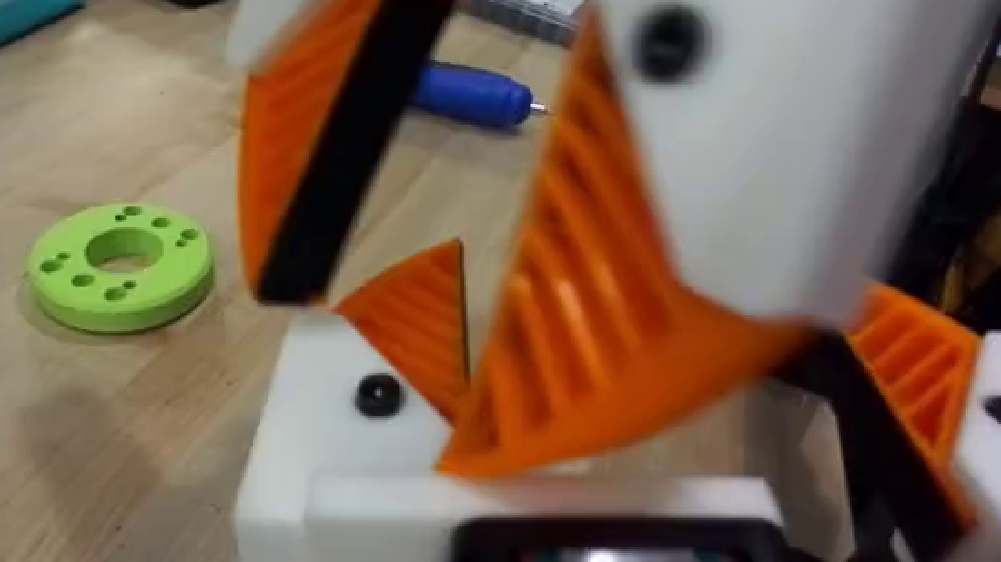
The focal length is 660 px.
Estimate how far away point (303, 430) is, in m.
0.105
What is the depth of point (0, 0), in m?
0.525
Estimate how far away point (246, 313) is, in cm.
36.7
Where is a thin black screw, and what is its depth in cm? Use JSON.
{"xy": [384, 401], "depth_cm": 10.9}
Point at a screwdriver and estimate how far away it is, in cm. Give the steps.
Pixel: (477, 97)
Edge pixels: (474, 125), (490, 71)
Size in the image = √((490 - 474)² + (125 - 71)²) = 56 px
Actual size ≈ 4.9 cm
Depth = focal length × actual size / size in the image = 660 × 4.9 / 56 = 57.8 cm
